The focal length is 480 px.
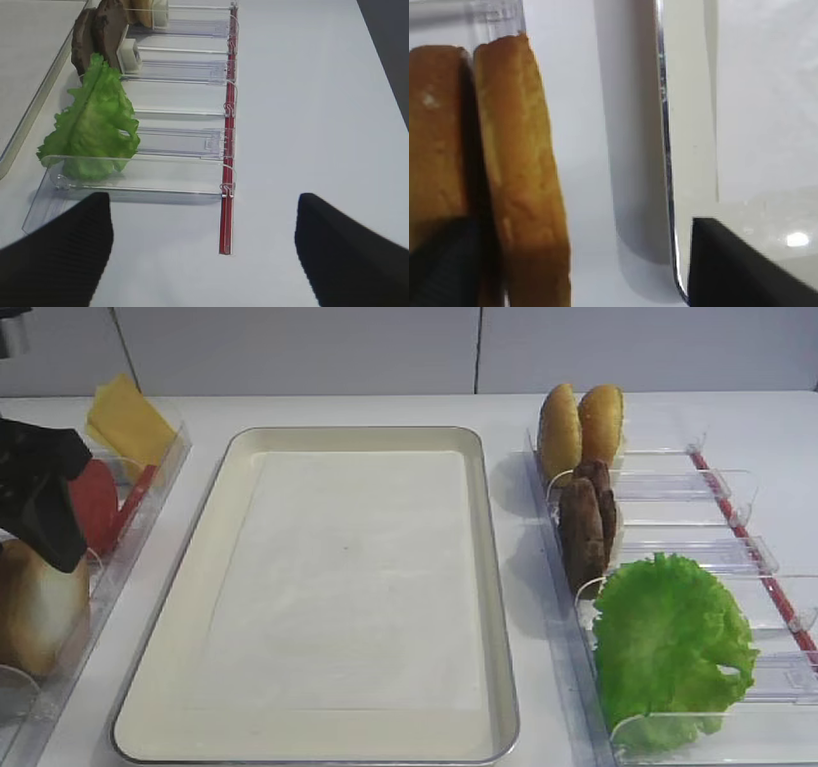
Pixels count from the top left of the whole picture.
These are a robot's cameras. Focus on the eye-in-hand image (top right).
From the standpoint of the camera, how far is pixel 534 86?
0.419 ft

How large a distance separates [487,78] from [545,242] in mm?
47

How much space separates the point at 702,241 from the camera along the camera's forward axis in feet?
0.360

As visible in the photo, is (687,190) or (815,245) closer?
(687,190)

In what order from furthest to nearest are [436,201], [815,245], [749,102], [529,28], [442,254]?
[815,245], [749,102], [529,28], [436,201], [442,254]

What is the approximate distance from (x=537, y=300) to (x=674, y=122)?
126 mm

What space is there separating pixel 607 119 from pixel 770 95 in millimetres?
82

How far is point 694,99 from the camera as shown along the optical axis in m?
0.232

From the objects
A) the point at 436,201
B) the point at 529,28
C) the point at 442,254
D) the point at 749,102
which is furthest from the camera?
the point at 749,102

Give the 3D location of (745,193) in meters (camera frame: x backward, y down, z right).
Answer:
(-0.252, 0.020, 0.068)

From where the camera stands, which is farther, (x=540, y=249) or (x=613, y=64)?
(x=613, y=64)

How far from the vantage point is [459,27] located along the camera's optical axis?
20.3 centimetres

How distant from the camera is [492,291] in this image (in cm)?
13.3

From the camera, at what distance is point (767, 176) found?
25.3 cm

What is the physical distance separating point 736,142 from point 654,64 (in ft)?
0.191

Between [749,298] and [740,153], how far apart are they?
0.166 metres

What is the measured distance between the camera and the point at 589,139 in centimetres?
22.9

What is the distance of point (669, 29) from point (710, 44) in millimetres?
22

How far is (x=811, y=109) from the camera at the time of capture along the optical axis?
24.8 centimetres

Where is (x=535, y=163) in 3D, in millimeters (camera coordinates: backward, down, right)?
(-121, 3, -20)

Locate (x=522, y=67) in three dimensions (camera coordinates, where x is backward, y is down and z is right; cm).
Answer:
(-12.9, -2.4, -2.5)

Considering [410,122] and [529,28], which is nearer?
[410,122]

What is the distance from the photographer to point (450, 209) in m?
0.121
